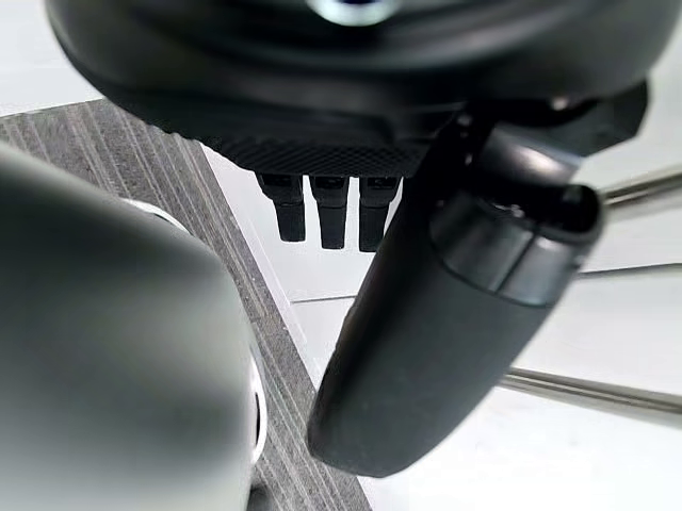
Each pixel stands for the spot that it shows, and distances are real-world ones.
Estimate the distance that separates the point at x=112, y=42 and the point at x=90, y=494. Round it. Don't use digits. four inches
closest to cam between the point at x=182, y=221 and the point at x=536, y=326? the point at x=536, y=326
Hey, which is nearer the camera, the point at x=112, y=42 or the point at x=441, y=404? the point at x=112, y=42
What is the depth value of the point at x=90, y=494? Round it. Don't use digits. three inches
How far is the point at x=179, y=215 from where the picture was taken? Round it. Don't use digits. twenty-two inches
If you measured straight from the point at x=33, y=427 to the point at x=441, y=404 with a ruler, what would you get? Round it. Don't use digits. three inches
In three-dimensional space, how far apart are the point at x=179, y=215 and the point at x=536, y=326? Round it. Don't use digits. twenty-four inches
